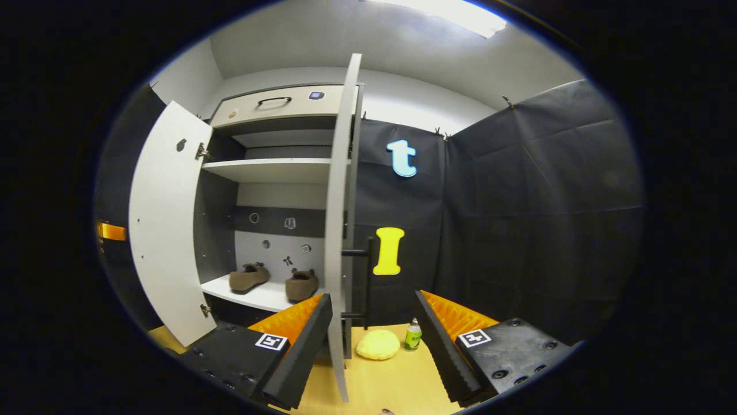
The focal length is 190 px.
### Which of the point at (369, 132) or the cabinet near (276, 167) is the shorter distance from the camera?
The cabinet near (276, 167).

### Estimate the real-world distance between the cabinet near (276, 167) and the point at (407, 242). (in centimeters)
81 cm.

### Which lies at the greater depth: the point at (407, 242) or the point at (262, 257)?
The point at (407, 242).

### Could you tell me how far apart the point at (381, 82) and the point at (373, 81) really are (centimeters)?
7 cm.

